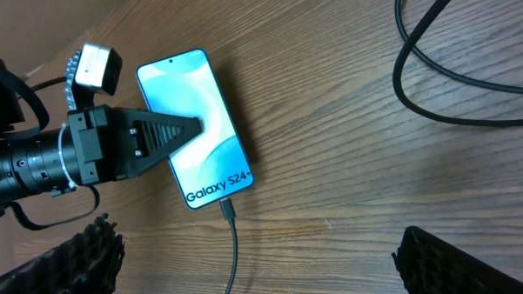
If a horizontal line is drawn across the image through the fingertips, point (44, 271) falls below it.
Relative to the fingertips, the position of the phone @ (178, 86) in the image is higher.
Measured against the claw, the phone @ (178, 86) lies left.
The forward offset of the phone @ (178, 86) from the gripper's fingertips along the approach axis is 21.5 centimetres.
